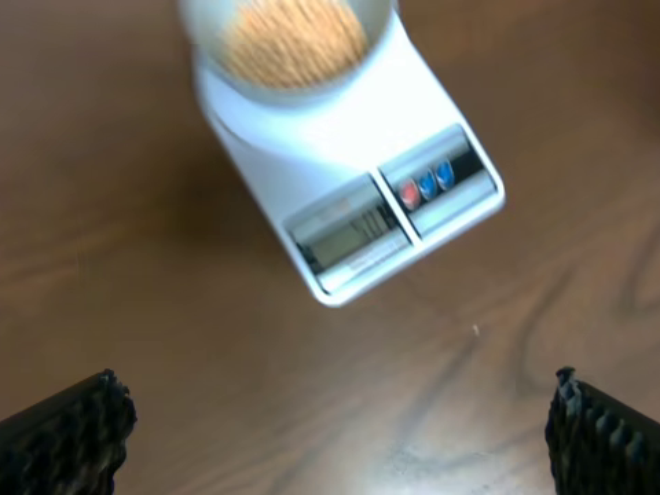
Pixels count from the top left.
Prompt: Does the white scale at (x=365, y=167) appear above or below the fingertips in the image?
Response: Above

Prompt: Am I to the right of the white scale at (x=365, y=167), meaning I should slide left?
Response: Nope

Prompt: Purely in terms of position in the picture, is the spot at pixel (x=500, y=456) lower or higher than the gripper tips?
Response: Lower

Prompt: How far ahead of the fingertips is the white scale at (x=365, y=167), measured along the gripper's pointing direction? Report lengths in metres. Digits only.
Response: 0.223

